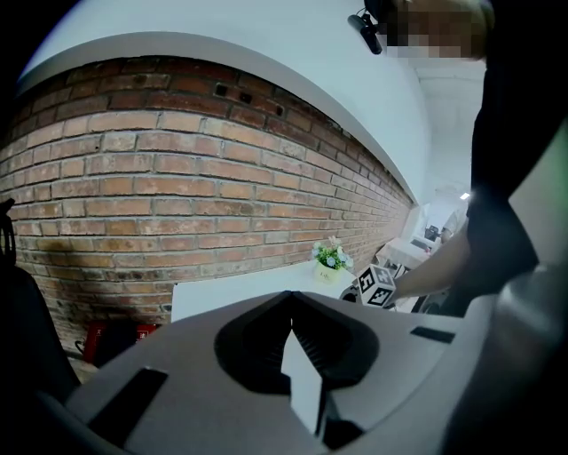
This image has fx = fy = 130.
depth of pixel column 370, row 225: 1.080 meters.
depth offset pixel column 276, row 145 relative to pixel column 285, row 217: -0.132 meters.
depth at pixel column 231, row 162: 0.364 meters.
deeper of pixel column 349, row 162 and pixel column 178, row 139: Pixel column 349, row 162.
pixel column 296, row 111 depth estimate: 0.399 meters.
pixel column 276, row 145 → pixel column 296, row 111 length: 0.159 meters.
